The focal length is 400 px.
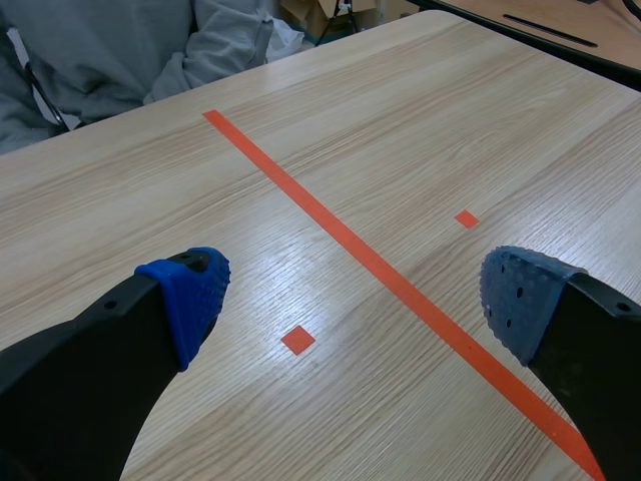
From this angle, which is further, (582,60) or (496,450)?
(582,60)

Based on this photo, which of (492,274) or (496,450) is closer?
(492,274)

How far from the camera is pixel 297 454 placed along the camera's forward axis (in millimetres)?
262

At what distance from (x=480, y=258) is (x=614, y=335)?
313mm

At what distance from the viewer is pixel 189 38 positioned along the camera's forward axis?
61.6 centimetres

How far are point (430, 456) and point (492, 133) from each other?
40.2 cm

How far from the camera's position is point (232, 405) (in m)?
0.28

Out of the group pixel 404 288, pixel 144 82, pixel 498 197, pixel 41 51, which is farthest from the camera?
pixel 144 82

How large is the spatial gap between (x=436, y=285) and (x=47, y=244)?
0.36 meters

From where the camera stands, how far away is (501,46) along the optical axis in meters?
0.67

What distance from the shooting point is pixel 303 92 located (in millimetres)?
549

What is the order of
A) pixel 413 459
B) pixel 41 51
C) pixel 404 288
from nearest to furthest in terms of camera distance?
1. pixel 413 459
2. pixel 404 288
3. pixel 41 51

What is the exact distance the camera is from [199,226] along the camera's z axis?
15.23 inches

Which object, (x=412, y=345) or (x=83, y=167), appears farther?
(x=83, y=167)

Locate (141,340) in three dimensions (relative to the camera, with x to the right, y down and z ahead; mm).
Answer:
(-39, 20, 84)

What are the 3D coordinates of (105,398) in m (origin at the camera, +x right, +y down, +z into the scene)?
(-0.042, 0.029, 0.075)

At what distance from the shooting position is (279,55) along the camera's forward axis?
2.178ft

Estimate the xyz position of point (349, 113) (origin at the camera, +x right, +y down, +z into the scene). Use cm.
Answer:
(3.3, -18.0, 52.1)

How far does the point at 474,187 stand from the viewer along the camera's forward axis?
436 millimetres

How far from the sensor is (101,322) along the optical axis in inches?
2.89

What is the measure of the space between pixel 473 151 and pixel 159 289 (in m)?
0.46

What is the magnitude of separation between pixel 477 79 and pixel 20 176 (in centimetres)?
61.4

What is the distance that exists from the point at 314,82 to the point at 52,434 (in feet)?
1.88
